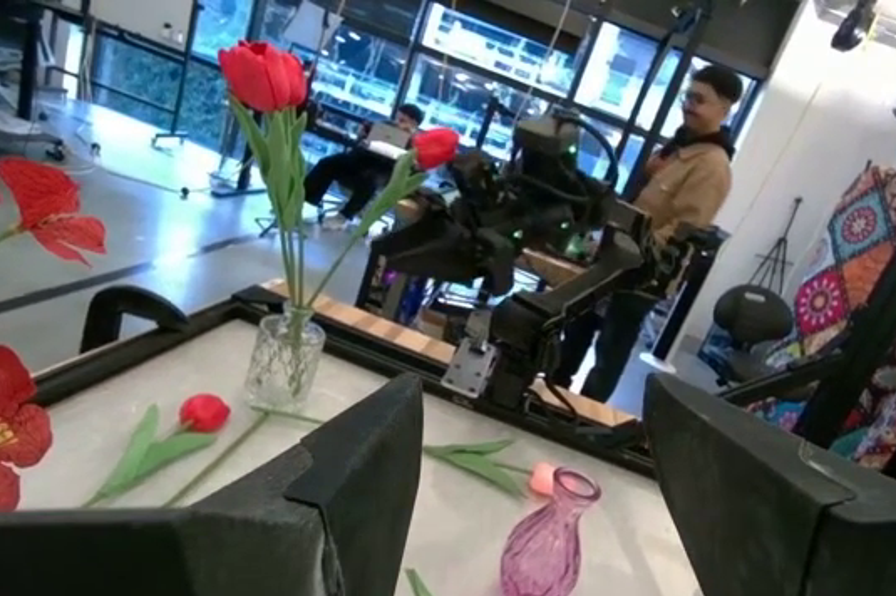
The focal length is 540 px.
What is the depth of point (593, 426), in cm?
71.3
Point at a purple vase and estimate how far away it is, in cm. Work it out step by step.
Location: (540, 558)
Opposite edges: (513, 529), (577, 547)
Apparent size = √((577 - 513)² + (547 - 529)²) = 66 px
Real size ≈ 5.0 cm
Depth = focal length × real size / apparent size = 540 × 5.0 / 66 = 40.9 cm
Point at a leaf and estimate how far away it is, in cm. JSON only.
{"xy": [116, 484], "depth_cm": 38.0}
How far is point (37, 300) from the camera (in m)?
2.087
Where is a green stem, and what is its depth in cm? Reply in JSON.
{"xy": [257, 424], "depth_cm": 50.9}
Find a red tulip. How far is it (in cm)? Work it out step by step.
Location: (262, 69)
Opposite edges: (225, 77), (305, 77)
Apparent size = 305 - 225 = 80 px
Real size ≈ 6.3 cm
Depth = focal length × real size / apparent size = 540 × 6.3 / 80 = 42.5 cm
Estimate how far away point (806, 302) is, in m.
3.185
